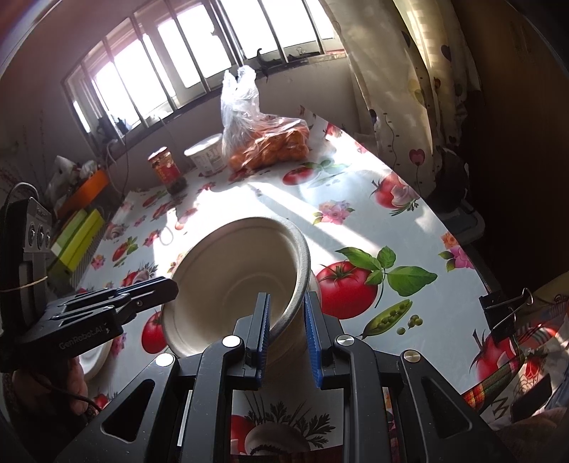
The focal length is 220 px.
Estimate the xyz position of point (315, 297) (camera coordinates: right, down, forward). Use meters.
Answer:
(0.017, 0.029, 0.112)

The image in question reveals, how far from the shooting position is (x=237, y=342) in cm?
7.8

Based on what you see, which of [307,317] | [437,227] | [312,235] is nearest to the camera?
[307,317]

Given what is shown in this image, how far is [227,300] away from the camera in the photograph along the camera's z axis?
19.1 centimetres

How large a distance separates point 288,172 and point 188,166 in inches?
20.17

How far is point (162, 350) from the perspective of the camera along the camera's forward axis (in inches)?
8.65

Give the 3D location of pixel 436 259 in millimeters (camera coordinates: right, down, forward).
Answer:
(161, 18, 190)

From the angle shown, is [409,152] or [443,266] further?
[409,152]

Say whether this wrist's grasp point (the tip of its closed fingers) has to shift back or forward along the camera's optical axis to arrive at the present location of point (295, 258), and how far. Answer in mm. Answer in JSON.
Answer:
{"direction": "forward", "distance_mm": 22}

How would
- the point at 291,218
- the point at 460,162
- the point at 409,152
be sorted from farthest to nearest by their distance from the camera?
the point at 460,162
the point at 409,152
the point at 291,218

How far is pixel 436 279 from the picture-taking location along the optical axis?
17.6 centimetres

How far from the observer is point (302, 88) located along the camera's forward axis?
1.961 feet

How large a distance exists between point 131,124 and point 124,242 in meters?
0.530

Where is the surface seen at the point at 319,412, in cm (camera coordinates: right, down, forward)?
(2.8, 13.5, 13.3)

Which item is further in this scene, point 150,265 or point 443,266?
point 150,265

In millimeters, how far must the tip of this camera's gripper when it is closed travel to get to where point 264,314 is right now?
30

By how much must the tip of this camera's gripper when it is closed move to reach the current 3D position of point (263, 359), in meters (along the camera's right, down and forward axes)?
(-0.009, 0.009, -0.053)

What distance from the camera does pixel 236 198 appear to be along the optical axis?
16.26 inches

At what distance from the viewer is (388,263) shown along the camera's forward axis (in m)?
0.210

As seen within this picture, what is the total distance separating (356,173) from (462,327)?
281 mm

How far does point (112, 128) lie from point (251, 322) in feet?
3.215

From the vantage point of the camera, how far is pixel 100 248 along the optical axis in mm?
485

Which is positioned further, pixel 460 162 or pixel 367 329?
pixel 460 162

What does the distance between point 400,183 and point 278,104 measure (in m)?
0.550

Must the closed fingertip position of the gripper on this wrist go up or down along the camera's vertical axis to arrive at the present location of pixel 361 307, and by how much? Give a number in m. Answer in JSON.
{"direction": "down", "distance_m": 0.024}

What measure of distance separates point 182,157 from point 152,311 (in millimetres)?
635

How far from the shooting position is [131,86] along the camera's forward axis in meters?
0.514
